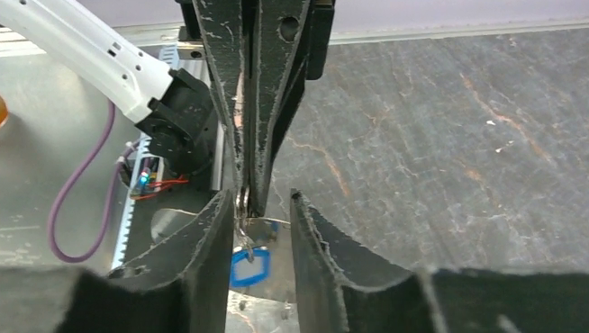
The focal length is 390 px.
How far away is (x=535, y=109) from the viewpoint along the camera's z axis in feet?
1.90

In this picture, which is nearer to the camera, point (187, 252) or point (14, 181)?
point (187, 252)

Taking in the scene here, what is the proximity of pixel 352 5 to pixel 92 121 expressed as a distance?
1.610 feet

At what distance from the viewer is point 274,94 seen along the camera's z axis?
6.09 inches

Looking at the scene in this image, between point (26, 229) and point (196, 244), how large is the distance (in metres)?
0.53

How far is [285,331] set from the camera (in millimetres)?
430

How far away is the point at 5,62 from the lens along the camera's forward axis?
2.199 ft

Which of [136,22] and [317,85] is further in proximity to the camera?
[136,22]

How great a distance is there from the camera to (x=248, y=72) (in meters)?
0.15

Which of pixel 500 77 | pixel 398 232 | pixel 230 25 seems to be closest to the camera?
pixel 230 25

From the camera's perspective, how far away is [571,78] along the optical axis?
609 mm

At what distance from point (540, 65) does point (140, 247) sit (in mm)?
648

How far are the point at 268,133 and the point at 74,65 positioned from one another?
12.41 inches

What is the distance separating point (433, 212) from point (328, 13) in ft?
1.26

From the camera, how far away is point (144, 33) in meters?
0.70

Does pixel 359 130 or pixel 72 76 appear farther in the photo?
pixel 72 76

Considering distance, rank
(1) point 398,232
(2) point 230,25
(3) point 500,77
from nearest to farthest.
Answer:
(2) point 230,25 < (1) point 398,232 < (3) point 500,77

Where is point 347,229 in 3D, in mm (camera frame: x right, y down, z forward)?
(64, 78, 491)

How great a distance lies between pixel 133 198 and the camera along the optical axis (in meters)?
0.51

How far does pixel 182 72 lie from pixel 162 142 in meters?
0.08

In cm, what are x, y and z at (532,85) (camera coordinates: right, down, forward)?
(35.6, -12.1, 60.4)

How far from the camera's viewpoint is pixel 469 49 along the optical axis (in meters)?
0.65

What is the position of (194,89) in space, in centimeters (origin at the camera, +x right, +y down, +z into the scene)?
(-11.5, -8.9, 44.0)
